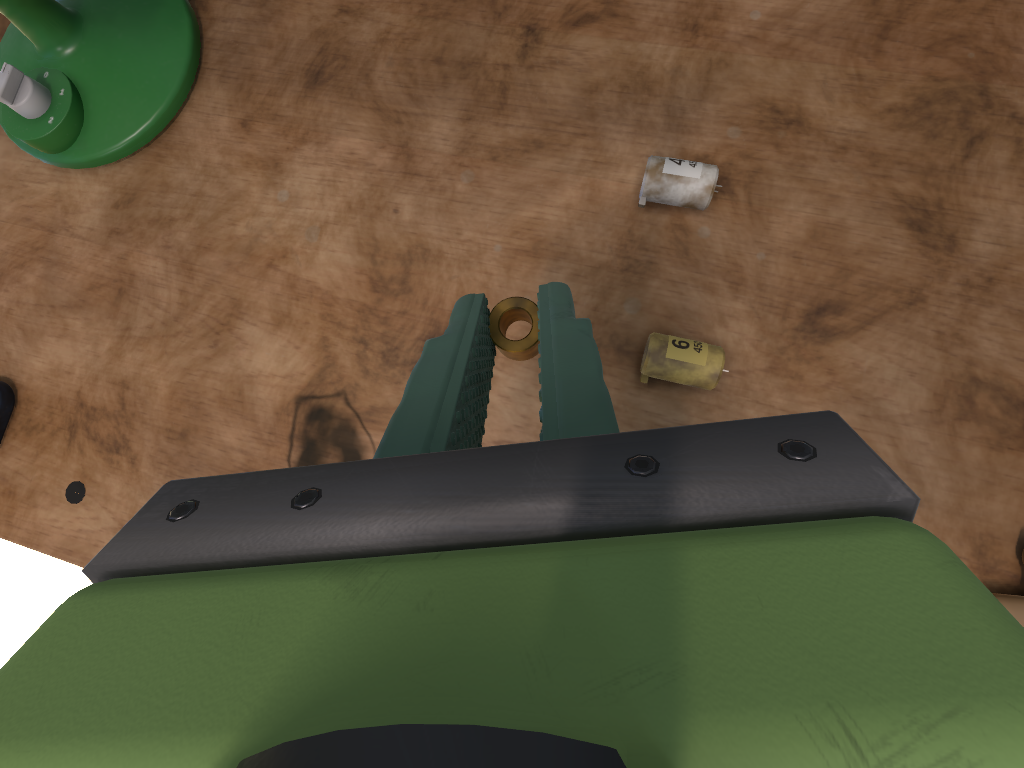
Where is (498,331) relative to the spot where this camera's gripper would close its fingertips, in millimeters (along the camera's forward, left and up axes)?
(-7, 7, -6)

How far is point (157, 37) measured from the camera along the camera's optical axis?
1.418ft

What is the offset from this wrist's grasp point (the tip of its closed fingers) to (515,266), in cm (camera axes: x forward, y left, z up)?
(19.6, -0.1, 6.7)

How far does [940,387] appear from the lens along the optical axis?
1.077 feet

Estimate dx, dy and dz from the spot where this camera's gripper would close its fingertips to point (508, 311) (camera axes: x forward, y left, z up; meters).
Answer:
(-0.005, 0.003, 0.002)

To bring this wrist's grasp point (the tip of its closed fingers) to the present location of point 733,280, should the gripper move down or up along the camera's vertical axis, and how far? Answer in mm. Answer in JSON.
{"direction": "up", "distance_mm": 51}

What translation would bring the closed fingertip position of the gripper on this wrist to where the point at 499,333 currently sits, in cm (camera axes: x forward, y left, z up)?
(-0.7, 0.6, -0.7)

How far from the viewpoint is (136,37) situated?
429 millimetres

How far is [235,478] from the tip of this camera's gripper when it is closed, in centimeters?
12.0

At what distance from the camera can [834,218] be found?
0.35 m

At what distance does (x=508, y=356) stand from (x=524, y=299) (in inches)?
0.93

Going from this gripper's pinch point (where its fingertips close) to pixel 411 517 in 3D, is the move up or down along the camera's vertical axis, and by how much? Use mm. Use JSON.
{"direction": "down", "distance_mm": 43}

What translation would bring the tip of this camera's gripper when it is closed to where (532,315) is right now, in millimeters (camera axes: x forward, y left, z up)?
(-8, -6, 0)

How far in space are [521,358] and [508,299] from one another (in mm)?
24

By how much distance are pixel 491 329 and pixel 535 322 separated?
16mm

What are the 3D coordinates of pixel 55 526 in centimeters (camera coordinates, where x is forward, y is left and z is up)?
(39.9, 37.6, -11.7)

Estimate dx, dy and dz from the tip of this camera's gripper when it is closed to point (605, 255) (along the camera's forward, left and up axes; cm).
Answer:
(18.8, -7.0, 7.4)

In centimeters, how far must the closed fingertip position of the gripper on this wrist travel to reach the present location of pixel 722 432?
12.0

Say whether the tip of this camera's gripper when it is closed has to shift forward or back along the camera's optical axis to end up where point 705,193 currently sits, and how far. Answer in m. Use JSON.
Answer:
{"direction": "forward", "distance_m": 0.158}

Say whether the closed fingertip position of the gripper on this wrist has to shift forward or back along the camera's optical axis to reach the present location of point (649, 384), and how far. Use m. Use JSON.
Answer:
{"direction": "forward", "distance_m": 0.170}
